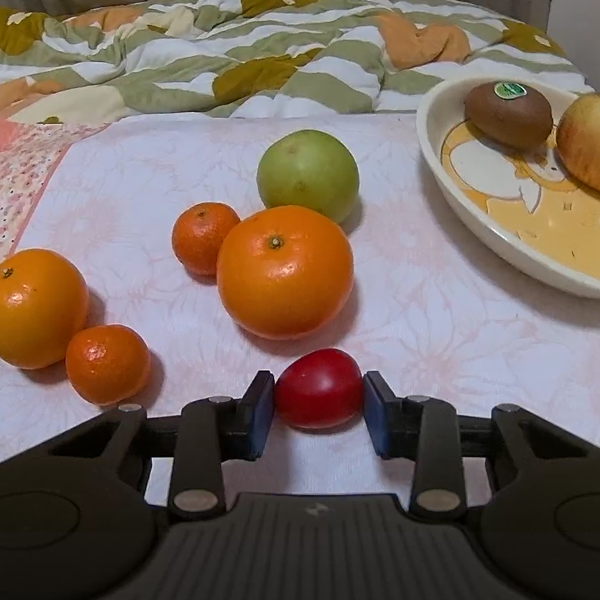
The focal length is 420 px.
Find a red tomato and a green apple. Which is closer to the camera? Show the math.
Red tomato: pixel (320, 388), depth ≈ 13.4 cm
Green apple: pixel (308, 168), depth ≈ 19.0 cm
Compare the depths: 13.4 < 19.0
Answer: red tomato
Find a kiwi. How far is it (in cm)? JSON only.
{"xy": [511, 113], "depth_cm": 22.7}
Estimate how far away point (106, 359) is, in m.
0.147
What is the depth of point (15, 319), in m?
0.145
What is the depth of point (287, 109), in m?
0.525
